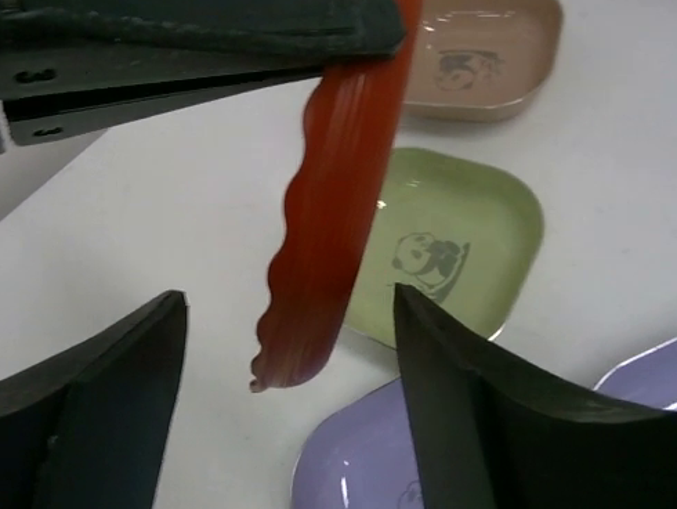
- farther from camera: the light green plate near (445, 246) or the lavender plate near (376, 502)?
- The light green plate
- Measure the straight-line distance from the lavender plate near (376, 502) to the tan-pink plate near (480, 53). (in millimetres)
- 363 millimetres
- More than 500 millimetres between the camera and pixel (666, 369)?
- No
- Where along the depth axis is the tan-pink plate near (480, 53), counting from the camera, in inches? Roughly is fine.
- 18 inches
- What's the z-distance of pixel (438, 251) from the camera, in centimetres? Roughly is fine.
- 39 centimetres
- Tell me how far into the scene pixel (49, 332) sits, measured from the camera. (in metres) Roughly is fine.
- 0.43 metres
